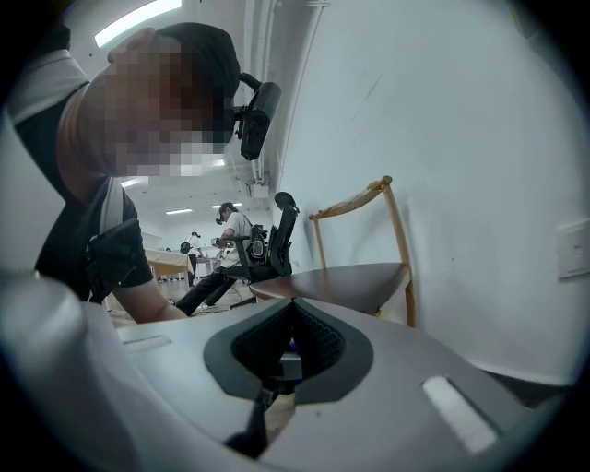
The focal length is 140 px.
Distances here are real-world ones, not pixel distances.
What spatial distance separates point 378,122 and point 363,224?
447 millimetres

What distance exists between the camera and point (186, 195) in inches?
180.24

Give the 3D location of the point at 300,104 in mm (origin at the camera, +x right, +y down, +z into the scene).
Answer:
(52, -1362, 1178)

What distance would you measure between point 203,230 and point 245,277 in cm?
544.4

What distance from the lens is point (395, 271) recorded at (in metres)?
0.279

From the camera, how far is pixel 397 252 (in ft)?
1.439

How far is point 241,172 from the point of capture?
4223 millimetres

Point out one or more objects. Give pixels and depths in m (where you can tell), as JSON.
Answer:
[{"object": "office chair", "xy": [272, 244], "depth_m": 1.242}, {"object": "seat", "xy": [341, 281]}, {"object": "wooden backrest", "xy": [359, 206], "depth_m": 0.516}, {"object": "white wall", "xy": [461, 185]}]

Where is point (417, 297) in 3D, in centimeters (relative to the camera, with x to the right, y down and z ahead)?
(40.4, 21.8, 35.3)

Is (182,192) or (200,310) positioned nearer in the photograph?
(200,310)

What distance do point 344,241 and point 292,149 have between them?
1553 mm

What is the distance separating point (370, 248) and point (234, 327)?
644mm

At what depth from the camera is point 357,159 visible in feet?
1.951

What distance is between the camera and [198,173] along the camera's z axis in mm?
3723

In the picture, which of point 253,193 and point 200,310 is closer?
point 200,310

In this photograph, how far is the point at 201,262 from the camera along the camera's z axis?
3.421 m

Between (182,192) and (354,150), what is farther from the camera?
(182,192)

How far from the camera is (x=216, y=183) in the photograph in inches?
177.14
